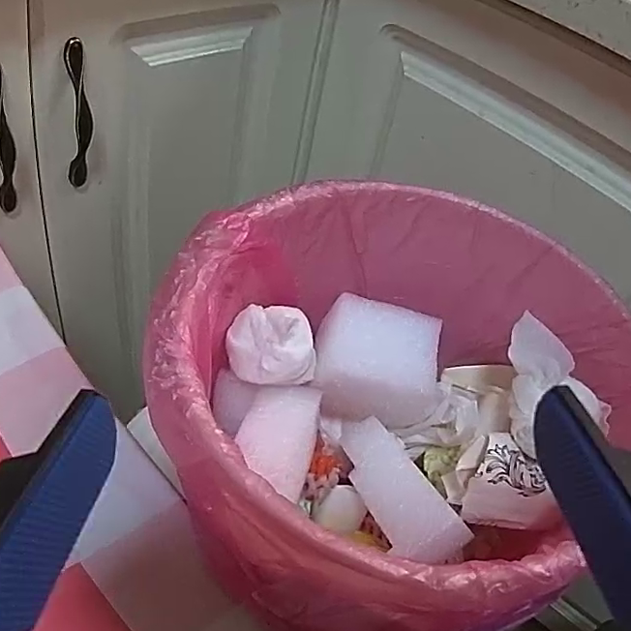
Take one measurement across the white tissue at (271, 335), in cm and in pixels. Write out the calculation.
Real span ≈ 4.2 cm
Endpoints: (271, 307), (271, 385)
Span in the image = 385 - 307 = 78 px
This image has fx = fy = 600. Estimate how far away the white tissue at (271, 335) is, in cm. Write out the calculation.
Distance = focal length * real span / span in the image = 600 * 4.2 / 78 = 32.3 cm
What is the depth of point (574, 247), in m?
0.460
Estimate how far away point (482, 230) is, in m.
0.350
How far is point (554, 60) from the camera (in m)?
0.417
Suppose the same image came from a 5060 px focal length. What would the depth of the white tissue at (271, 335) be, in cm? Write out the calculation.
Distance = focal length * real span / span in the image = 5060 * 4.2 / 78 = 272.5 cm
